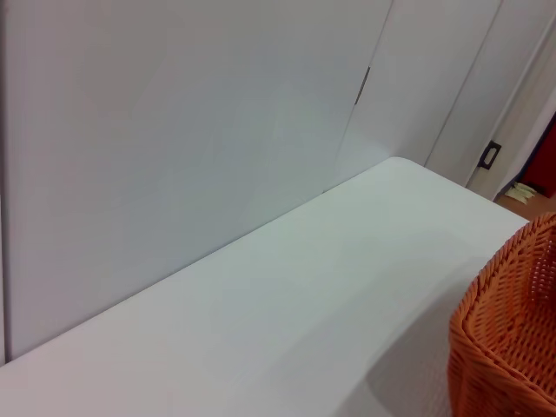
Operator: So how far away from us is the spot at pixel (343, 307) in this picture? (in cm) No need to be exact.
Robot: 49 cm
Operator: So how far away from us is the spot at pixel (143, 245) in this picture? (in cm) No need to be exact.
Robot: 41 cm
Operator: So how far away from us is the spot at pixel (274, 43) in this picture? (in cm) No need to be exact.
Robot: 40 cm
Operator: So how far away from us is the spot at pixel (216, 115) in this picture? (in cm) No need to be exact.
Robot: 39 cm
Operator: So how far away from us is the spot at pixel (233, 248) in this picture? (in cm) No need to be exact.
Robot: 52 cm
